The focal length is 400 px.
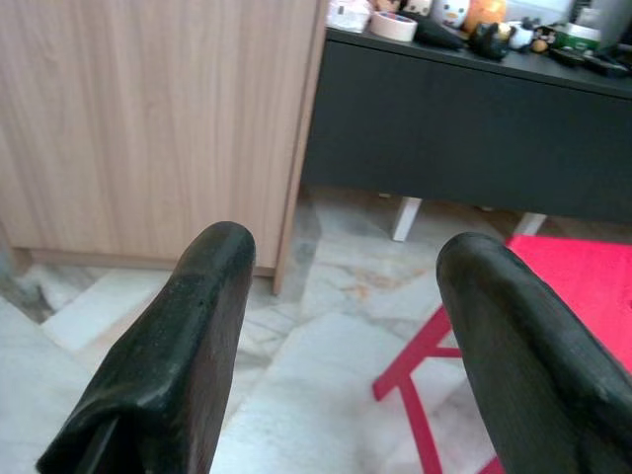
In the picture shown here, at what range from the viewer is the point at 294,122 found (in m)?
0.706

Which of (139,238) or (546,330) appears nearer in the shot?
(546,330)

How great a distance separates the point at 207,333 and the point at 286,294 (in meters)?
0.948

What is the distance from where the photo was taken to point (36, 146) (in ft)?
2.282

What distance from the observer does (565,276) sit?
0.494 metres

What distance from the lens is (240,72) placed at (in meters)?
0.641

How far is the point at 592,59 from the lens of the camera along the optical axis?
3.383ft

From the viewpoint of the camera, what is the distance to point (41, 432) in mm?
663

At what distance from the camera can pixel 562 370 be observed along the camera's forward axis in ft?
0.196

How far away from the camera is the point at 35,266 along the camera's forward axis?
35.82 inches

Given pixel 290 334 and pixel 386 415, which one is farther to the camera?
pixel 290 334

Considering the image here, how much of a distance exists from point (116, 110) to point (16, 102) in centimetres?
15.3

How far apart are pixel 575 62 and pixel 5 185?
130.6cm

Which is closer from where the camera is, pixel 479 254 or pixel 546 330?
pixel 546 330

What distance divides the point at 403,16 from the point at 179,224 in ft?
2.301

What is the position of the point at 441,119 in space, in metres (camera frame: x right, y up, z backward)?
(0.281, 0.266, -0.906)

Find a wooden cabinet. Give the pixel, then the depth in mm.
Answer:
(149, 118), 679 mm

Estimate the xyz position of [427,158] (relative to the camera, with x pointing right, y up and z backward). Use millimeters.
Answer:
(263, 190, -966)
